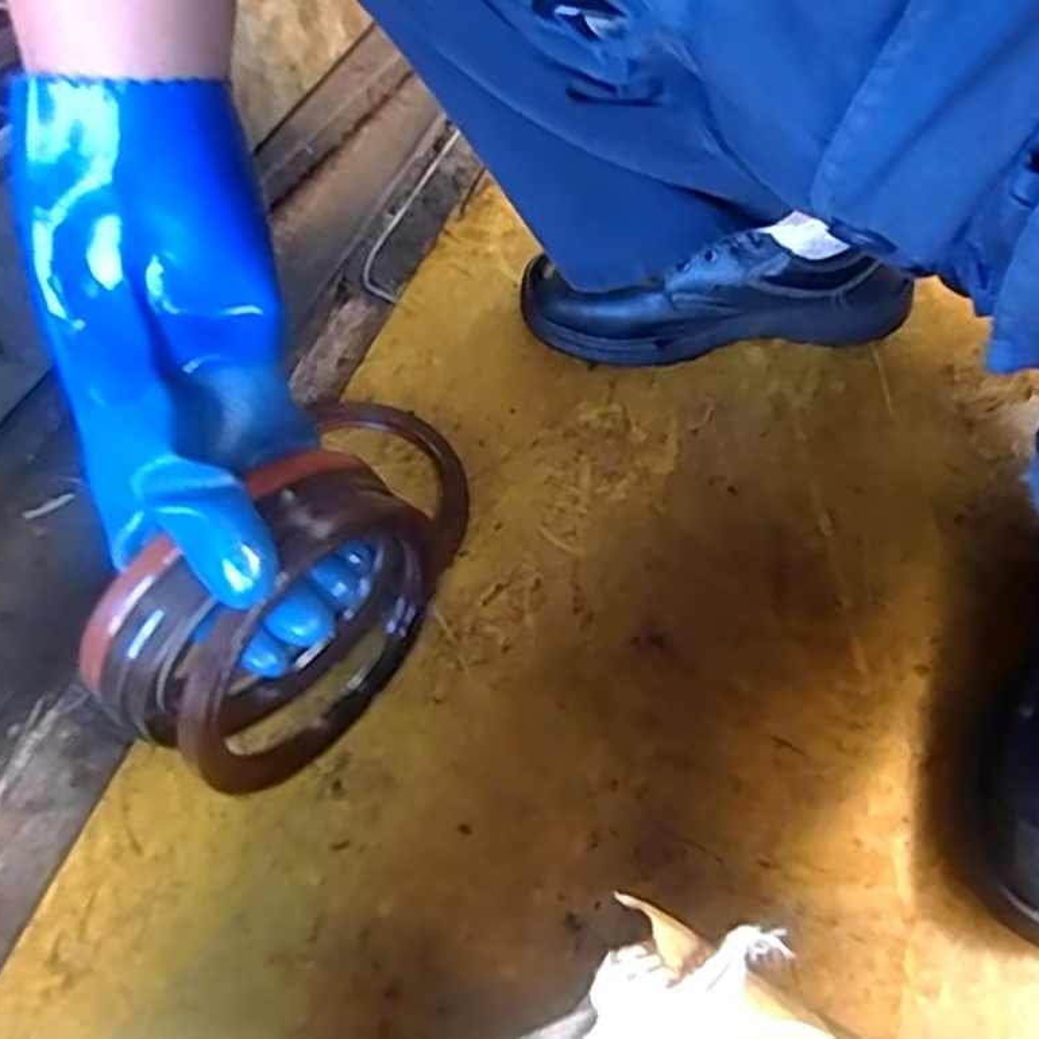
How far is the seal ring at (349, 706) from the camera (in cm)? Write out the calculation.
Opposite edges: (181, 757), (430, 547)
Physical span ≈ 14.8 cm
Span in the image = sqrt((430 - 181)^2 + (757 - 547)^2) = 326 px
Focal length ≈ 880 px
Depth = focal length * physical span / span in the image = 880 * 14.8 / 326 = 40.0 cm
